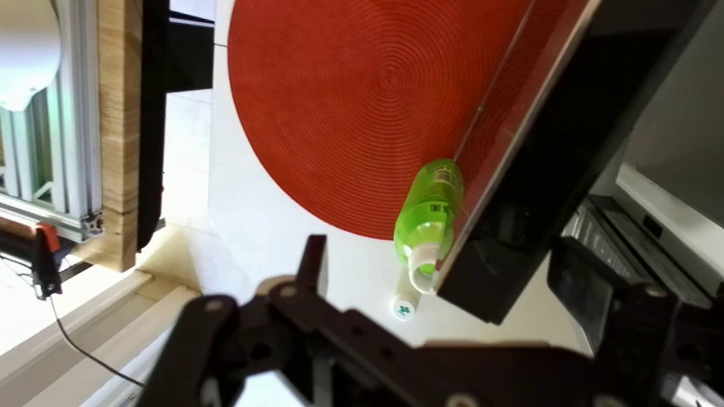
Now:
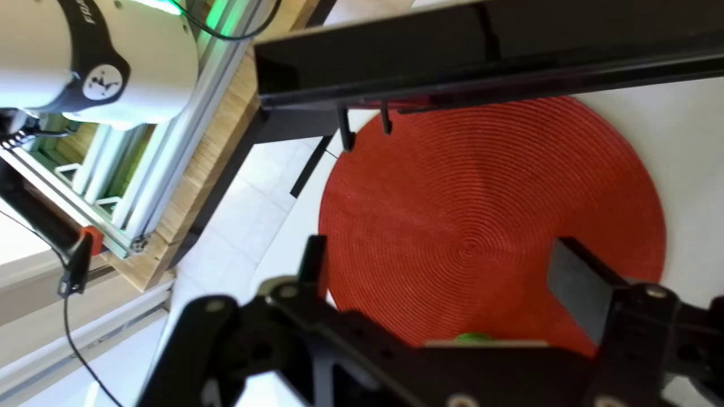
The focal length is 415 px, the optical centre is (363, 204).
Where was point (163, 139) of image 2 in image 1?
[58, 100]
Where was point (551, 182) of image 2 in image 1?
out of view
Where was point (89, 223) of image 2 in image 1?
[36, 220]
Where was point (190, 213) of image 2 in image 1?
[128, 173]
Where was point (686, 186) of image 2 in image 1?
out of view
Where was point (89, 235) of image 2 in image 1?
[40, 231]
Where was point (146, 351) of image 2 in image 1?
hidden
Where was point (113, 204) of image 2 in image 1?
[49, 192]
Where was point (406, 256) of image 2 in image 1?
[334, 115]
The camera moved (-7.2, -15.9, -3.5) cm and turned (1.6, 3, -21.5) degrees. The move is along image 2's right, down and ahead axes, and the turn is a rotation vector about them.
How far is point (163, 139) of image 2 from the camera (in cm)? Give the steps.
In image 1: (58, 100)
Lens distortion: small
With the camera's turn undone = (58, 100) rotated by (-1.6, -3, 21.5) degrees = (87, -3)
Parallax in y = -3 - 139 = -142 px
Pixels from centre = -3 - 204 = -207 px
Depth = (focal length × move down - pixels from centre × move ahead) / parallax = (415 × (-15.9) - (-207) × (-3.5)) / (-142) = (-6598.5 - 724.5) / (-142) = -7323 / (-142) = 51.6 cm
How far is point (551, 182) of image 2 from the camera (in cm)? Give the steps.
In image 1: out of view, so can't triangulate
Estimated depth ≈ 43.7 cm
